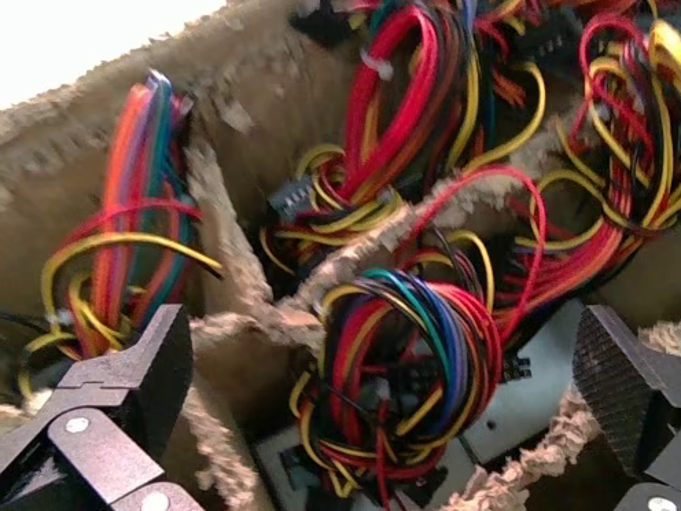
Work out which of the spot at (118,157) and the spot at (295,18) is closer to the camera.
the spot at (118,157)

From this vantage point, how far off is the spot at (343,309)?
roughly 7.5 inches

depth of the spot at (416,35)
roughly 8.6 inches

How far is the spot at (444,121) from me, looking through this camera?
roughly 8.3 inches

depth of the spot at (203,157)
roughly 9.0 inches

If I'm looking through this camera, how far away is the spot at (644,121)?
roughly 7.7 inches

